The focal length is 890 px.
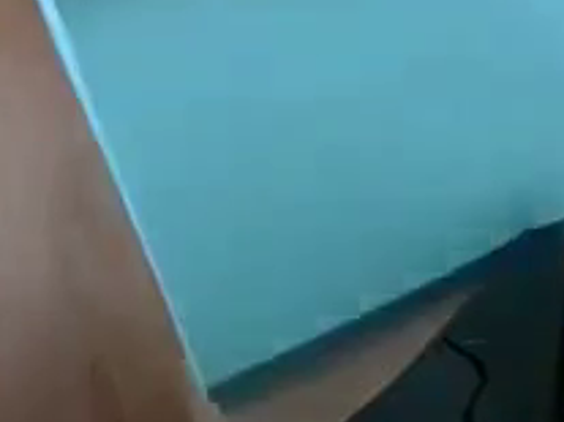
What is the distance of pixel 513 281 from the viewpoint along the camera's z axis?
0.278ft

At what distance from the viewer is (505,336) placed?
73mm

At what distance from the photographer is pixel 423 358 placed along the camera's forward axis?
0.233 ft

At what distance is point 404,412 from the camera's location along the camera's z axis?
0.06 metres
